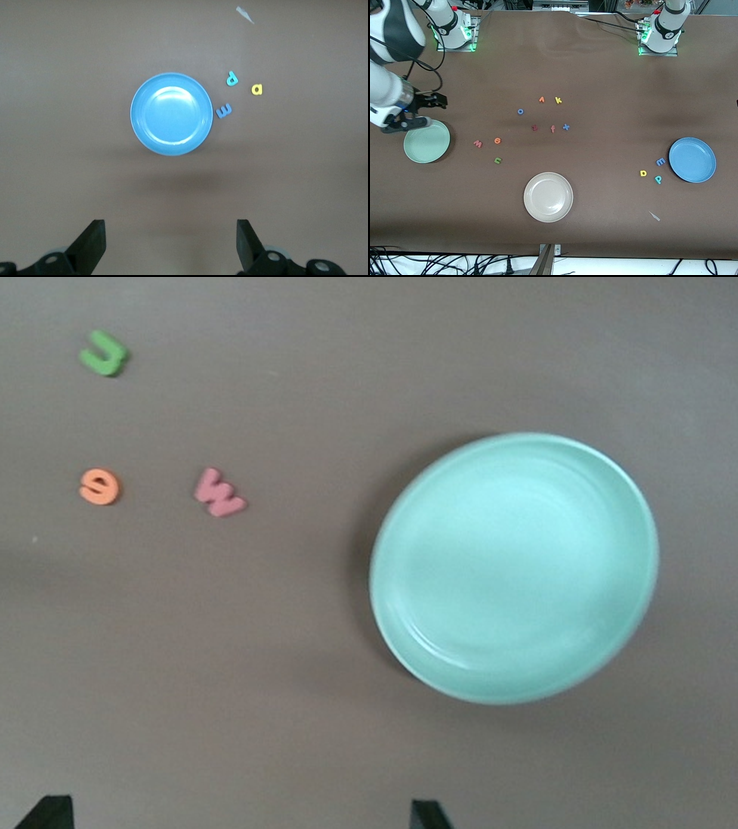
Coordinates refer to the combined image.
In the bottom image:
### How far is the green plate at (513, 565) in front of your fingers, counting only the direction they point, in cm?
approximately 26.5 cm

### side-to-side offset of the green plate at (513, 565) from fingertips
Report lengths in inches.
7.2 in right

